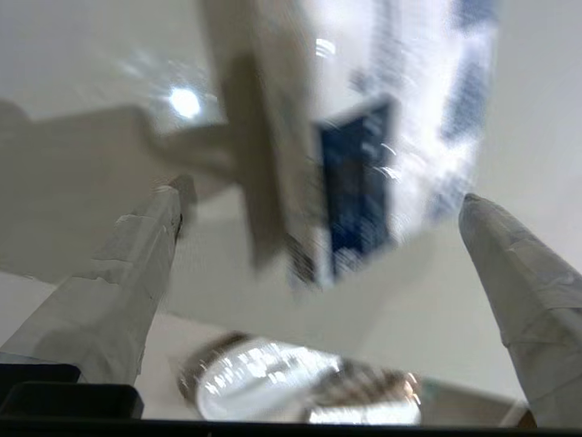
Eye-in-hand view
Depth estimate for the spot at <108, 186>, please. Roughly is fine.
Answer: Approximately 18 centimeters.
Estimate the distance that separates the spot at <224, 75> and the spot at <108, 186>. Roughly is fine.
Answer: 7 centimeters or so.
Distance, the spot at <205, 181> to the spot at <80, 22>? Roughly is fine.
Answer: About 8 centimeters, straight-line.
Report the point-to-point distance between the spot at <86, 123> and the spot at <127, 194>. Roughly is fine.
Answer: It comes to 3 centimeters.
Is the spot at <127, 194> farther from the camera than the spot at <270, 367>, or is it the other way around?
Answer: The more distant is the spot at <270, 367>.
